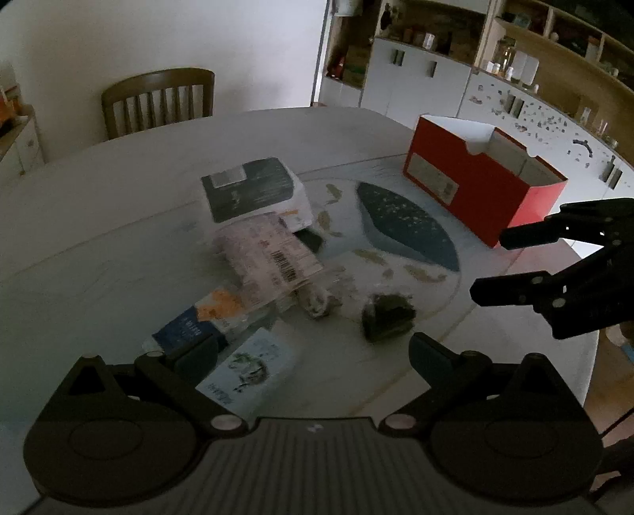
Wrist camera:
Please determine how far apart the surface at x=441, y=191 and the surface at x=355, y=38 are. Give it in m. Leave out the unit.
2.910
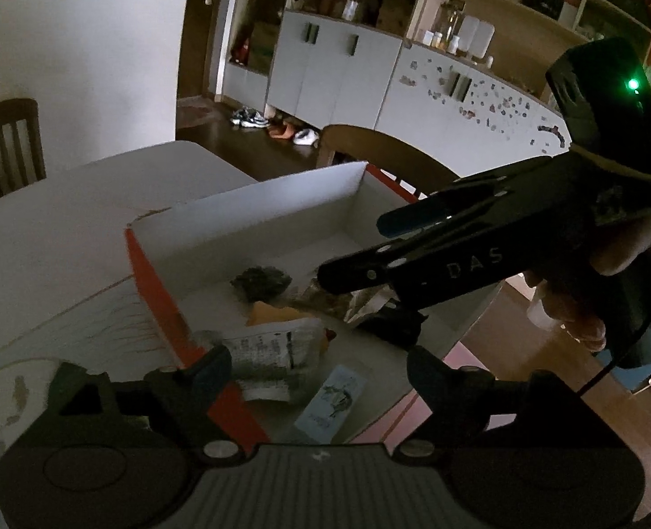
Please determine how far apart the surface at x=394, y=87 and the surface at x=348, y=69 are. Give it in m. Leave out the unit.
0.352
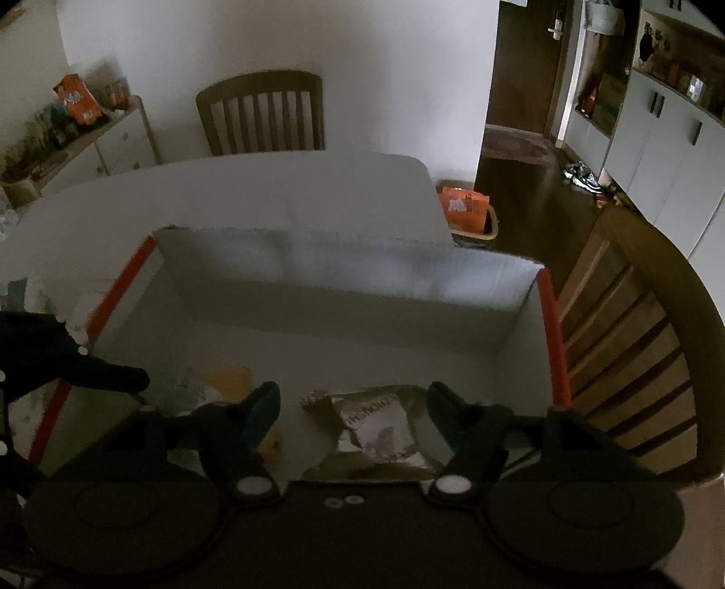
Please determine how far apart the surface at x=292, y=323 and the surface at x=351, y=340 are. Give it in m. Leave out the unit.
0.050
